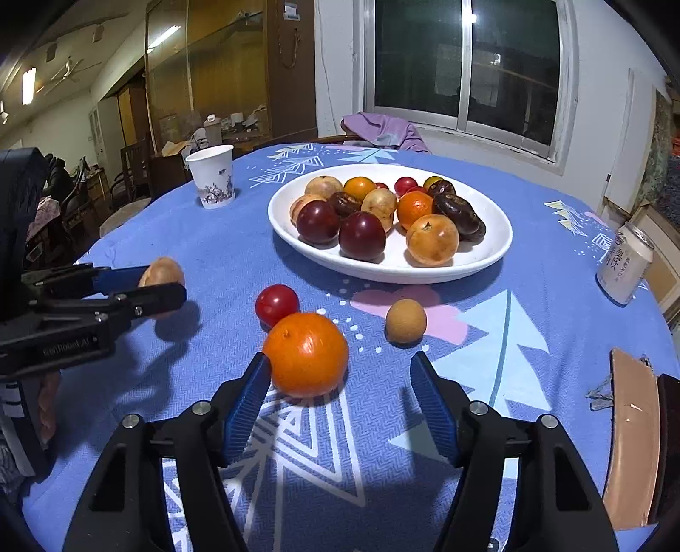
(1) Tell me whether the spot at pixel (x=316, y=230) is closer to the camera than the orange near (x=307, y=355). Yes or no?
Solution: no
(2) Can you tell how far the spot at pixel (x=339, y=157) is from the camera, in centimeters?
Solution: I'd say 49.5 cm.
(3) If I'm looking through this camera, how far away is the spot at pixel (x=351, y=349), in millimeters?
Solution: 167 mm.
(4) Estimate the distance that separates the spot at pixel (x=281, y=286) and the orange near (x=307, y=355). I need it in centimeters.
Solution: I'd say 6.8 cm.
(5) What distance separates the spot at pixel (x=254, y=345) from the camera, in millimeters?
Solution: 170 mm.
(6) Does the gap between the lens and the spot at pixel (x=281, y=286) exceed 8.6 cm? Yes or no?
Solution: yes
